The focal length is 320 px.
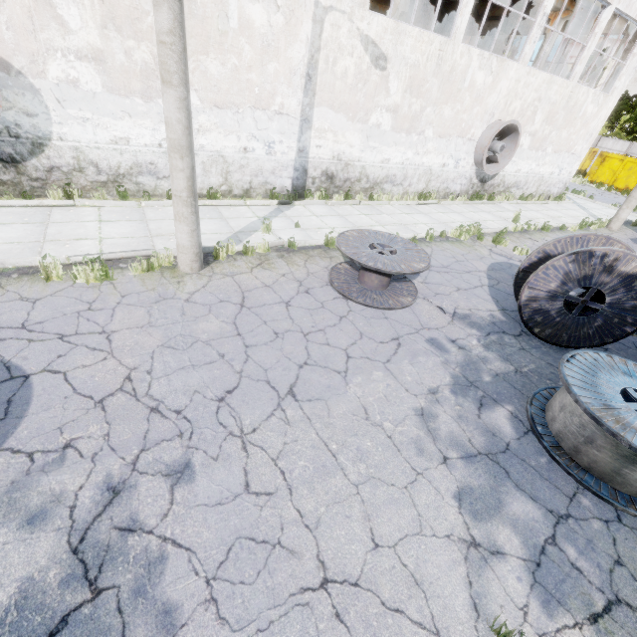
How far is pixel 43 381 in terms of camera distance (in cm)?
398

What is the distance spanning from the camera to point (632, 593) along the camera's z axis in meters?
3.14

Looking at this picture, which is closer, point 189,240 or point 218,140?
point 189,240

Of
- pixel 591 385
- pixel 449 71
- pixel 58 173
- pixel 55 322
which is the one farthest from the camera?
pixel 449 71

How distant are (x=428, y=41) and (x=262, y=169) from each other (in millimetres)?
7002

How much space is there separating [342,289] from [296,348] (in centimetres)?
222

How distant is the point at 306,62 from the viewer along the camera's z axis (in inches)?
366

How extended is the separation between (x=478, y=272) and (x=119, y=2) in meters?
10.6

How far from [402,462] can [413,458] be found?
168mm

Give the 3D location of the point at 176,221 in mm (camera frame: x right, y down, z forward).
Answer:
(-2639, -1806, 5926)

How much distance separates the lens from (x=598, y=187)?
27.9 m

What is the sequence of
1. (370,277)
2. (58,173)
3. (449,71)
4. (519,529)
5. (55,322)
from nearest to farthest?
(519,529)
(55,322)
(370,277)
(58,173)
(449,71)

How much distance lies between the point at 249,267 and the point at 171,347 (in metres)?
2.88

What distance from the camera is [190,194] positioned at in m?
5.64

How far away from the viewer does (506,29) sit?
2103 centimetres

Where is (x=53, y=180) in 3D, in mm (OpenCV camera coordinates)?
(-6812, -3540, 8180)

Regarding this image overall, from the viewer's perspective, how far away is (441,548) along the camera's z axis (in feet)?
10.5

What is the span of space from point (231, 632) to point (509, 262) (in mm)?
10806

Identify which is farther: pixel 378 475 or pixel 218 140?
pixel 218 140

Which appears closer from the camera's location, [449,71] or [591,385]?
[591,385]

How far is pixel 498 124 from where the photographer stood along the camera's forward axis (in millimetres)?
13711

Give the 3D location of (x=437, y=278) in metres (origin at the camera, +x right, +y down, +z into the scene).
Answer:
(3.05, -1.04, 8.18)

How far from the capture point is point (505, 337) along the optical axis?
6.45 metres
